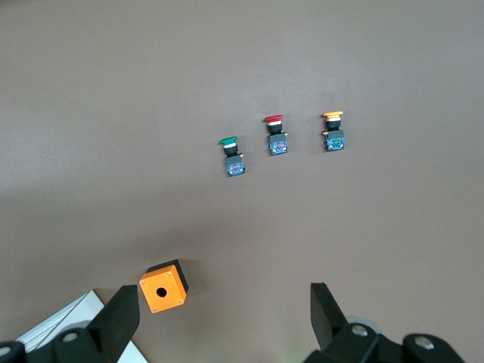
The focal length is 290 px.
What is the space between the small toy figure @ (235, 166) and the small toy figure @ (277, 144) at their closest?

5.5 cm

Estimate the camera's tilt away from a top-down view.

9°

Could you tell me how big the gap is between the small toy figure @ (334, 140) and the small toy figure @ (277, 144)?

7.8 cm

